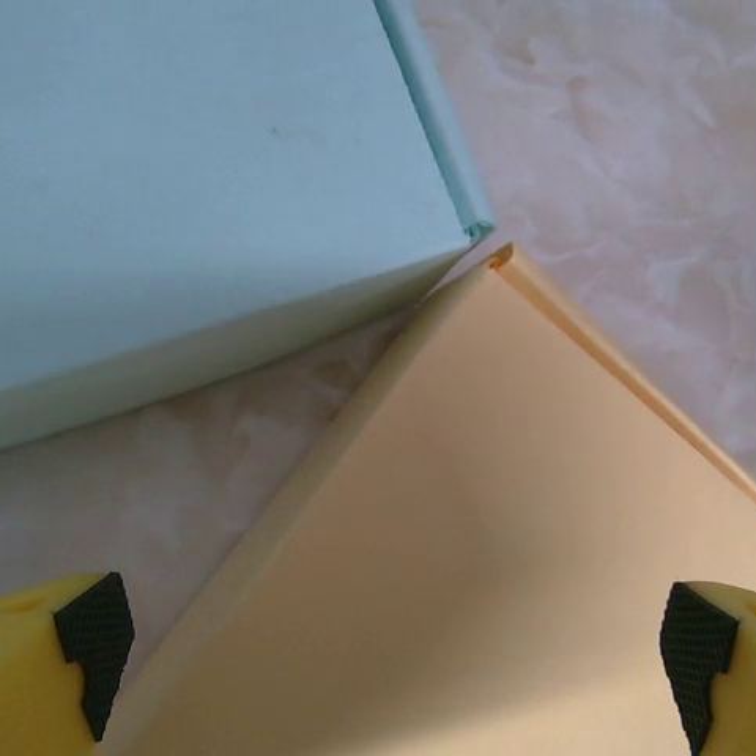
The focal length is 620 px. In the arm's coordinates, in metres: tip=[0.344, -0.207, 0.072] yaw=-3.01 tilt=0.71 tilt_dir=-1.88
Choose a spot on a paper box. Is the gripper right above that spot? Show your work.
Paper box: at (449, 589)
Going straight down, the gripper lands at: (361, 591)
Gap right in the picture ≈ 0.017 m
Gap up in the picture ≈ 0.000 m
Picture right, in the arm's axes = (cos(yaw), sin(yaw)) = (cos(-3.01), sin(-3.01)) = (-0.991, -0.131)
Picture up, in the arm's axes = (-sin(yaw), cos(yaw)) = (0.131, -0.991)
Move = gap right · picture right + gap up · picture up = 0.017 · (-0.991, -0.131) + 0.000 · (0.131, -0.991) = (-0.017, -0.002) m
Goal = tip + move = (0.344, -0.207) + (-0.017, -0.002) = (0.327, -0.209) m
Length of the move = √((-0.017)² + (-0.002)²) = 0.017 m
Lined up (within 0.02 m)? 0.017 < 0.02, so yes
